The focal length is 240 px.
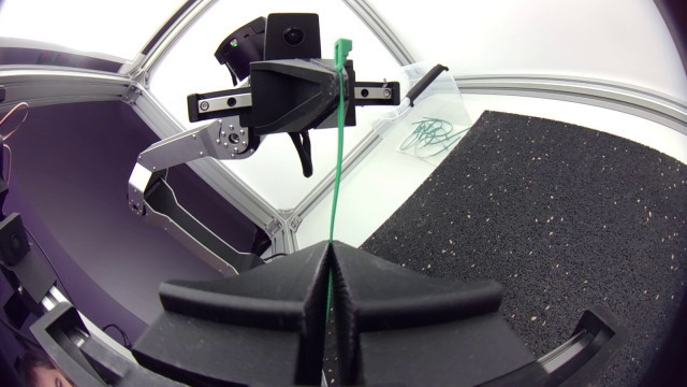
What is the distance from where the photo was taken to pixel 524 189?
0.28 metres

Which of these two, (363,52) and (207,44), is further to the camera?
(363,52)

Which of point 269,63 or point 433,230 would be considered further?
point 433,230

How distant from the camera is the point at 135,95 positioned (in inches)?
22.36

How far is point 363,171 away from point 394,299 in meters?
0.72

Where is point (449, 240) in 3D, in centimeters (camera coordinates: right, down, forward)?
(18.0, 9.1, 34.1)

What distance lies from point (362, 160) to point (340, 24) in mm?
480

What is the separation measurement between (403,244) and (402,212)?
0.262 feet

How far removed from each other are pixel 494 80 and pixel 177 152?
0.68m

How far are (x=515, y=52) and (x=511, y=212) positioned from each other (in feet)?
1.26

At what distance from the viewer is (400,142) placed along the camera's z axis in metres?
0.69

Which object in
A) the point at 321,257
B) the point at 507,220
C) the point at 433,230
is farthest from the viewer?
the point at 433,230

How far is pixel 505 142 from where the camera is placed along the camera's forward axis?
37.0 centimetres

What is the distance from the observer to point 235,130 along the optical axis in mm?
253

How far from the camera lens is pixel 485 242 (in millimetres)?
288

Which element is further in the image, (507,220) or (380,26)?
(380,26)

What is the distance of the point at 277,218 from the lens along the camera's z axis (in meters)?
0.80

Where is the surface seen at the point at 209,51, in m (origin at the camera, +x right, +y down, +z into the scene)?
(-0.399, -0.421, 0.634)

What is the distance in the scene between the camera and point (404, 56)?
0.75 m

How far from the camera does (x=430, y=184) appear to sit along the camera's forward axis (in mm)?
460

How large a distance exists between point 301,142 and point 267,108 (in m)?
0.10

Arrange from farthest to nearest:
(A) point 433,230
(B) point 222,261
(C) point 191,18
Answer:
1. (C) point 191,18
2. (B) point 222,261
3. (A) point 433,230

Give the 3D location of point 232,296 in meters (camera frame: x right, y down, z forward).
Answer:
(-0.019, 0.021, 0.039)
